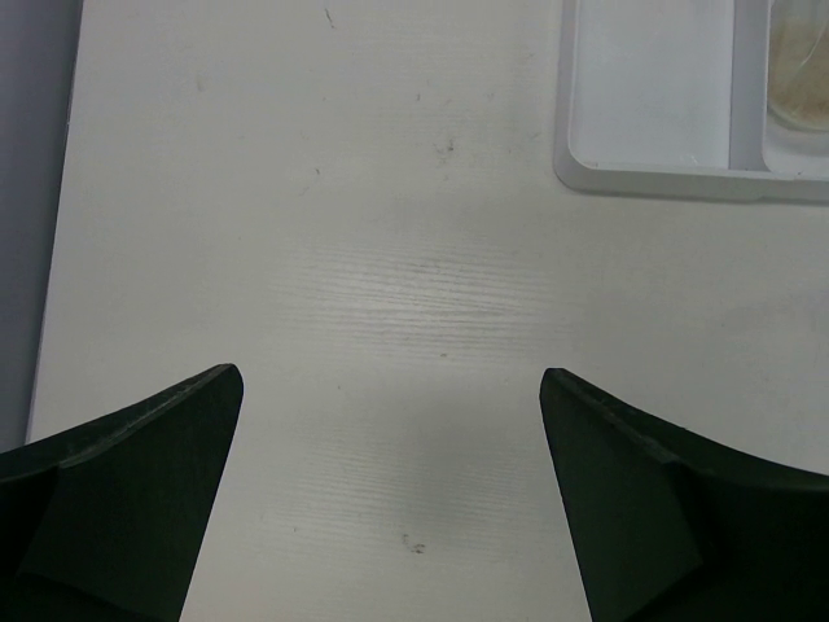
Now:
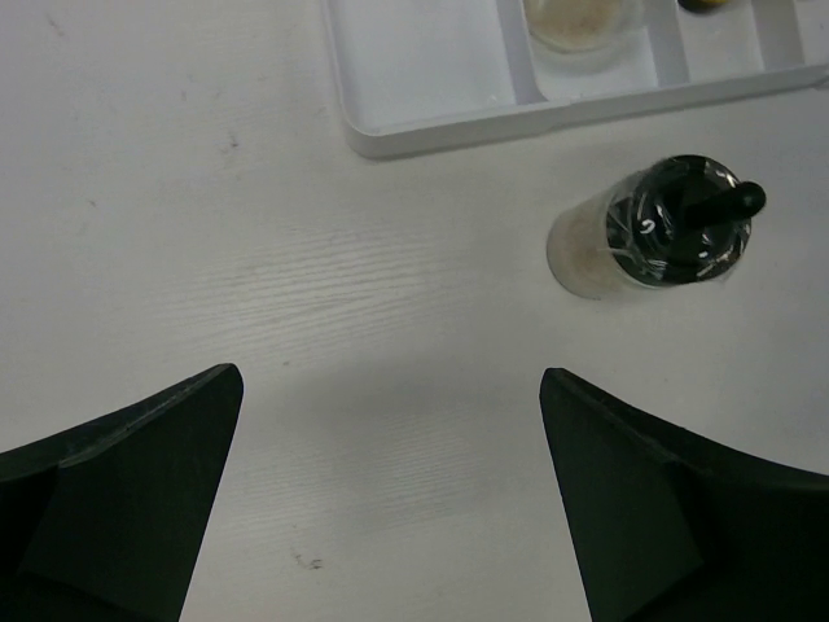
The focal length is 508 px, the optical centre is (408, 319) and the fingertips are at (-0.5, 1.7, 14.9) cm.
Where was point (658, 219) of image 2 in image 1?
out of view
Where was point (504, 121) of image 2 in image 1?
[717, 182]
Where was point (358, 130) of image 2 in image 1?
[574, 157]
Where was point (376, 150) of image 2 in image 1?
[581, 182]
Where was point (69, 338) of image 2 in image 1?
[265, 281]
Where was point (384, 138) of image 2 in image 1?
[596, 172]
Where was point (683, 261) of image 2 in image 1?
out of view
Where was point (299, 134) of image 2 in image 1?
[511, 151]
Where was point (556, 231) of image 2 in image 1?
[738, 299]
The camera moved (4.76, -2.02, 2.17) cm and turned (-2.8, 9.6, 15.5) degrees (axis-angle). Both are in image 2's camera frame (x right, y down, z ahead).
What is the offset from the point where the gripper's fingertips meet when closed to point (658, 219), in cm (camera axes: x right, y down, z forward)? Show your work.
In image 1: out of view, so can't triangulate
Depth ≈ 23.1 cm
Right of the camera = (x − centre x) × depth ÷ focal length = (658 − 408) × 23.1 ÷ 508 = 11.4 cm
Down from the camera = (y − centre y) × depth ÷ focal length = (219 − 319) × 23.1 ÷ 508 = -4.5 cm
Offset = (right, down, depth) − fingertips = (11.4, -4.5, 23.1) − (-0.5, 1.7, 14.9) = (11.9, -6.2, 8.2) cm
Between the fingers? no
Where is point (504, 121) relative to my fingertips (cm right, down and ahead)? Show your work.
In image 1: (717, 182)
Lens distortion: small
Without the rotation = (717, 182) rotated by (2.8, -9.6, -15.5) degrees = (569, 104)
Shift in x = 569 − 504 = 65 px
Pixels from centre = 569 − 408 = 161 px
Depth = (focal length × move right − pixels from centre × move ahead) ÷ shift = (508 × 4.76 − 161 × 2.17) ÷ 65 = (2418.08 − 349.37) ÷ 65 = 2068.71 ÷ 65 = 31.8 cm
Right of the camera = (x − centre x) × depth ÷ focal length = (504 − 408) × 31.8 ÷ 508 = 6.0 cm
Down from the camera = (y − centre y) × depth ÷ focal length = (121 − 319) × 31.8 ÷ 508 = -12.4 cm
Offset = (right, down, depth) − fingertips = (6.0, -12.4, 31.8) − (-0.5, 1.7, 14.9) = (6.5, -14.1, 16.9) cm
Between the fingers? no
